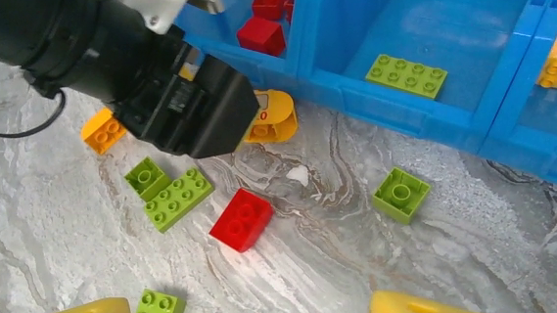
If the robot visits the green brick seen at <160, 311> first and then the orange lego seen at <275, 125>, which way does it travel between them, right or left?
right
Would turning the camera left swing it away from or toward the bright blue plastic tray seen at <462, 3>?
away from
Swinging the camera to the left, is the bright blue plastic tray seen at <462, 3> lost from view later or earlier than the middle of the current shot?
earlier
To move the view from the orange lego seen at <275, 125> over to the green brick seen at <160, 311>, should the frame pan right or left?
left
